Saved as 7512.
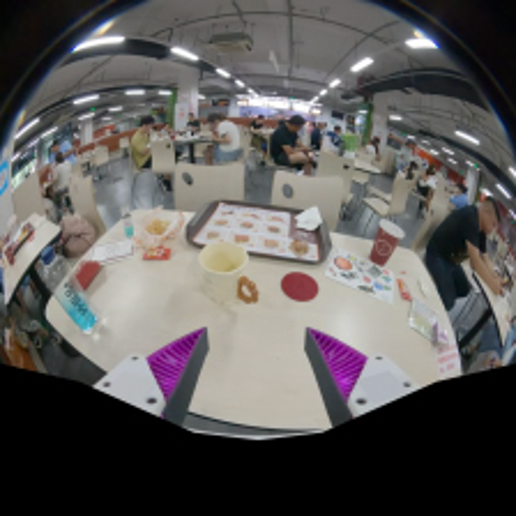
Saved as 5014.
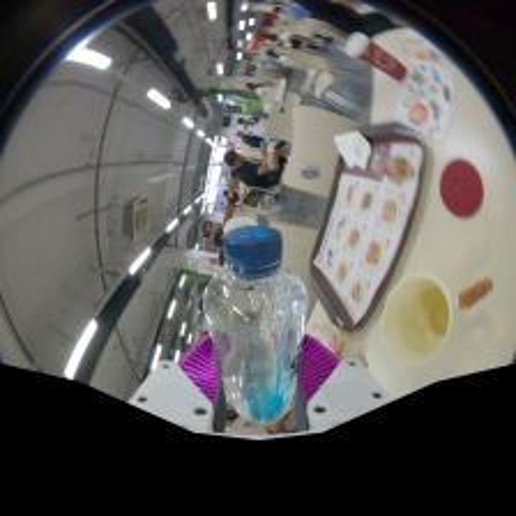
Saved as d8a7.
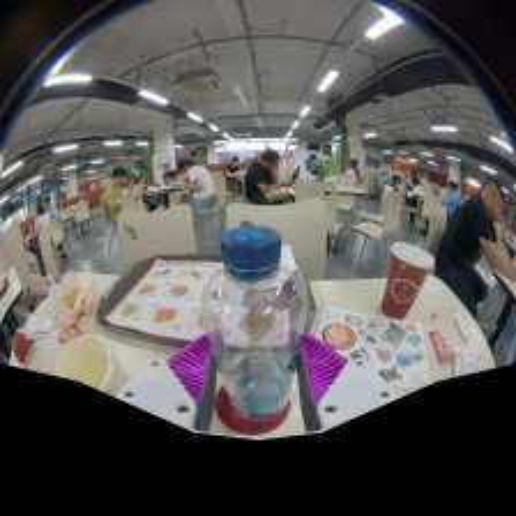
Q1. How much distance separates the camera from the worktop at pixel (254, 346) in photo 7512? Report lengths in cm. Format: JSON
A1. {"answer_cm": 33.8}

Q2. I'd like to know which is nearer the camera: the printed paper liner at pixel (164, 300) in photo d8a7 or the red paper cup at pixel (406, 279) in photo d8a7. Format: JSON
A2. {"answer": "red paper cup"}

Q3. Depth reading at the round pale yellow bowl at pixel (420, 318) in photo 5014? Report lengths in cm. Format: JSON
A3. {"answer_cm": 17.4}

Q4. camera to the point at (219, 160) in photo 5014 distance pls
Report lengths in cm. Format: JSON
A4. {"answer_cm": 698.5}

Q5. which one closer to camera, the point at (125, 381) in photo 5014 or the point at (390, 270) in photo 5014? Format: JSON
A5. {"answer": "point at (390, 270) in photo 5014"}

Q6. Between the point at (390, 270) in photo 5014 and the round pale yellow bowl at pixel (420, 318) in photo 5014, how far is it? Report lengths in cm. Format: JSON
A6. {"answer_cm": 12.2}

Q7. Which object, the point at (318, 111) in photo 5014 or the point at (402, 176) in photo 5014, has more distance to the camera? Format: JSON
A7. {"answer": "point at (318, 111) in photo 5014"}

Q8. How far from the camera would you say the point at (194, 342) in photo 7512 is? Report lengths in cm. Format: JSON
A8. {"answer_cm": 11.9}

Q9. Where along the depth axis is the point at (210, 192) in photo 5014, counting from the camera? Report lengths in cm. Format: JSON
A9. {"answer_cm": 731.7}

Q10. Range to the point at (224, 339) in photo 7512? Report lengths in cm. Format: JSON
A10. {"answer_cm": 34.4}

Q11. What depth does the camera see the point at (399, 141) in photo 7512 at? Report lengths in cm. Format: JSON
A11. {"answer_cm": 478.9}

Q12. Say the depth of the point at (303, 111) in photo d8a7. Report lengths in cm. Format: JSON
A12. {"answer_cm": 456.0}

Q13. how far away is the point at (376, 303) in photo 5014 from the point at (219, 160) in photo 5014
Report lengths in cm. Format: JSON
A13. {"answer_cm": 786.5}

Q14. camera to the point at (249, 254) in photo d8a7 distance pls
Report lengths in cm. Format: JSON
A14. {"answer_cm": 8.2}

